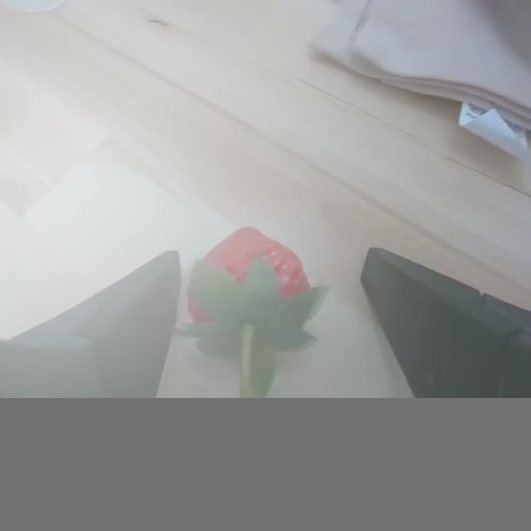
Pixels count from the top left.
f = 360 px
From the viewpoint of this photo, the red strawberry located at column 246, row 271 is 9 centimetres away.
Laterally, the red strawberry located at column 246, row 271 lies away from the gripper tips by 1 centimetre to the left.
